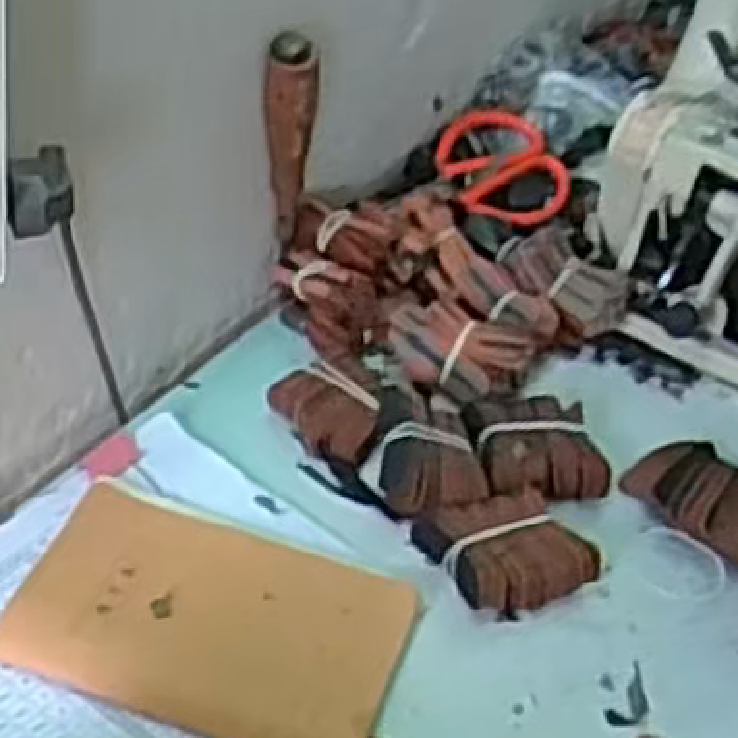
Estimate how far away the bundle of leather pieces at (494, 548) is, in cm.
78.8
